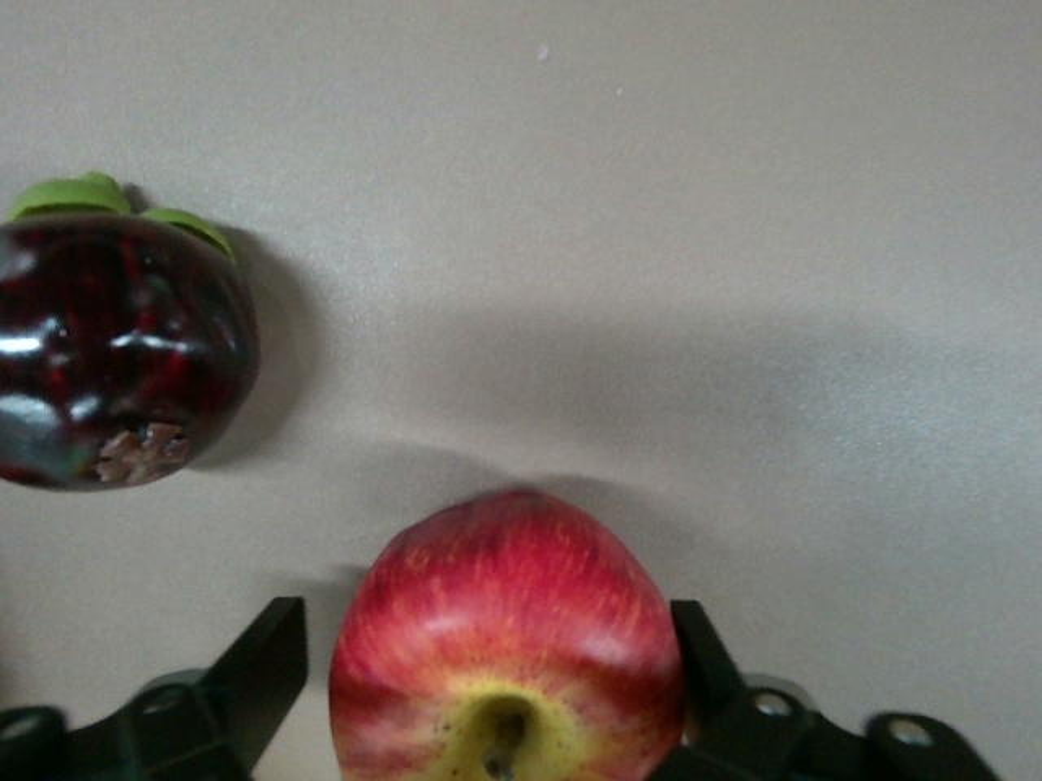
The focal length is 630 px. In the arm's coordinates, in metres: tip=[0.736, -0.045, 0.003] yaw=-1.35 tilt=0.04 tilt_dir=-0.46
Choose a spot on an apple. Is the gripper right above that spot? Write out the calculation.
Apple: pixel (508, 651)
Going straight down, the gripper lands at: (486, 635)
Offset right in the picture ~ 0.006 m
Offset up in the picture ~ 0.021 m, after correcting for the viewing angle (in raw pixels, the point is below the landing spot)
Picture right, in the arm's axes = (cos(yaw), sin(yaw)) = (cos(-1.35), sin(-1.35)) = (0.219, -0.976)
Picture up, in the arm's axes = (-sin(yaw), cos(yaw)) = (0.976, 0.219)
Move = offset right * picture right + offset up * picture up = 0.006 * (0.219, -0.976) + 0.021 * (0.976, 0.219) = (0.022, -0.001) m
New position = tip + move = (0.736, -0.045) + (0.022, -0.001) = (0.758, -0.046) m
Distance to move = sqrt(0.022**2 + (-0.001)**2) = 0.022 m
Lined up (within 0.02 m)? 0.022 >= 0.02, so no
